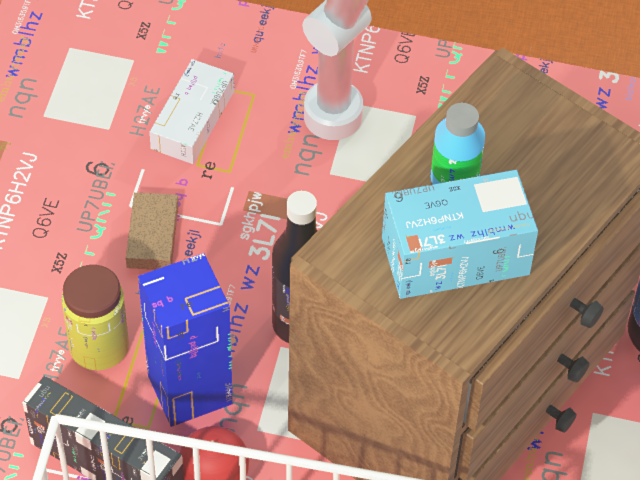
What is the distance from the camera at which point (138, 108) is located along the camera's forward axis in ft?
8.013

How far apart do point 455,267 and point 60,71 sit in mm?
758

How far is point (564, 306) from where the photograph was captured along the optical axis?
6.467ft

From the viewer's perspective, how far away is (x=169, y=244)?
7.580 ft

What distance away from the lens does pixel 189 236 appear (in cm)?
234.3

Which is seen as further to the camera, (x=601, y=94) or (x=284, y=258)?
(x=601, y=94)

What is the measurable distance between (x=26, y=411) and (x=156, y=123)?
41.9cm

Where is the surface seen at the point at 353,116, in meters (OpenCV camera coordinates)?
(0.039, -0.143, 2.400)

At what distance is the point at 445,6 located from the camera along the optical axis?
3596 mm

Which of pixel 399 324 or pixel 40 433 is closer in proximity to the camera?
pixel 399 324

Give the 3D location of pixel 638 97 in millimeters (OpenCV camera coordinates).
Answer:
(380, -170, 2466)

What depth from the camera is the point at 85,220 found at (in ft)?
7.718

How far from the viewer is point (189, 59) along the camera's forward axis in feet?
8.152

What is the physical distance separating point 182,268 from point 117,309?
4.84 inches

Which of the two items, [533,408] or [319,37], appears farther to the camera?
[319,37]

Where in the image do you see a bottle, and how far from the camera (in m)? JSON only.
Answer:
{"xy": [458, 145], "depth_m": 1.921}

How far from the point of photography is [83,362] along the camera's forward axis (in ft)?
7.316

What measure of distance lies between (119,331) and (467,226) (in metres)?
0.487
